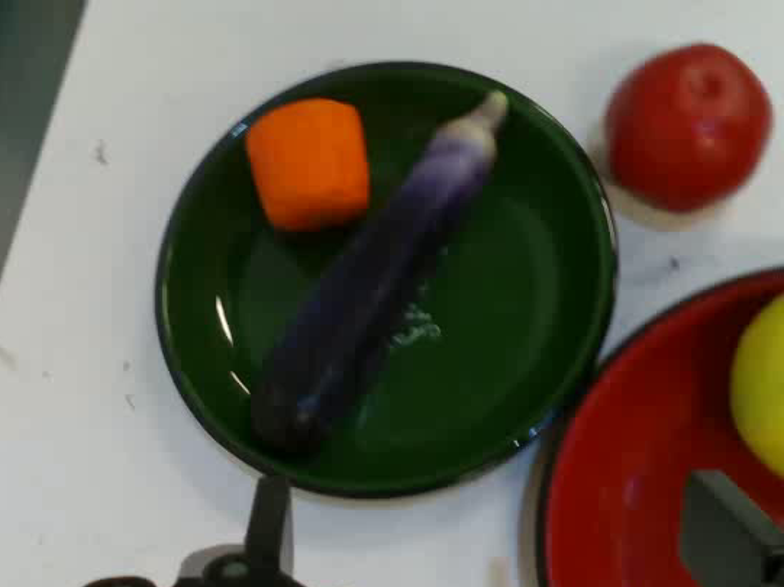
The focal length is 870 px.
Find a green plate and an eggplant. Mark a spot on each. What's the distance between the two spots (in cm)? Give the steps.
Green plate: at (499, 344), depth: about 42.5 cm
Eggplant: at (328, 355), depth: about 40.2 cm
Gap across the image: about 8.3 cm
Depth gap = 42.5 - 40.2 = 2.3 cm
Distance = sqrt(gap across the image^2 + depth gap^2) = sqrt(8.3^2 + 2.3^2) = 8.6 cm
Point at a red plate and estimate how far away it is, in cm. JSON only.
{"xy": [654, 421], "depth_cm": 39.3}
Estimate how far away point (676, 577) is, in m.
0.377
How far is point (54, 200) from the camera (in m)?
0.512
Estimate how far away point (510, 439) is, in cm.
38.7
